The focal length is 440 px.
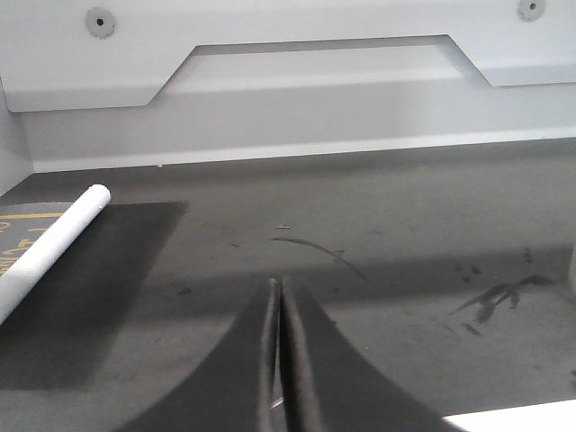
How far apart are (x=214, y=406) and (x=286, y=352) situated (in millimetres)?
37

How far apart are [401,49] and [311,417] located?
0.973 metres

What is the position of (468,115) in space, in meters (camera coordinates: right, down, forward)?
(0.431, -0.181, 1.010)

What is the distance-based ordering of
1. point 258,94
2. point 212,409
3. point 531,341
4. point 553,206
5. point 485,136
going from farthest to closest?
point 485,136, point 258,94, point 553,206, point 531,341, point 212,409

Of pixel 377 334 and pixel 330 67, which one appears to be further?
pixel 330 67

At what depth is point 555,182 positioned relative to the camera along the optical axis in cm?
77.0

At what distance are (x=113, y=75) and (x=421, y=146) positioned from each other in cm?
67.9

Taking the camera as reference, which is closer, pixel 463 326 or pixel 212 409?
pixel 212 409

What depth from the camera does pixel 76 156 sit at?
3.132 ft

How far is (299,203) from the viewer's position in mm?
721

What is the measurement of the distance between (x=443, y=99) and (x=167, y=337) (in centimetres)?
81.9

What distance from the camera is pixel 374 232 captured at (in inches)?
23.85

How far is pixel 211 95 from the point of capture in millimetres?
931

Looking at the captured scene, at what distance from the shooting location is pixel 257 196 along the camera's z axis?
0.756m

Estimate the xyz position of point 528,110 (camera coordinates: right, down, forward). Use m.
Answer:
(0.572, -0.194, 1.020)

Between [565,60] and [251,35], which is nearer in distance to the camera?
[251,35]

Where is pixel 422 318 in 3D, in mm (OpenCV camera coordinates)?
(138, 117, 425)

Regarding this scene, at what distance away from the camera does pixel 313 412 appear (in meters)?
0.062

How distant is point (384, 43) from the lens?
36.55 inches

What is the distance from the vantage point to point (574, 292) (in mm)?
453

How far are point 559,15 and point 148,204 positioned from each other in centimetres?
91.3

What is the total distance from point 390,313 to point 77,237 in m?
0.441

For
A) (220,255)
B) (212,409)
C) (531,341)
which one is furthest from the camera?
(220,255)
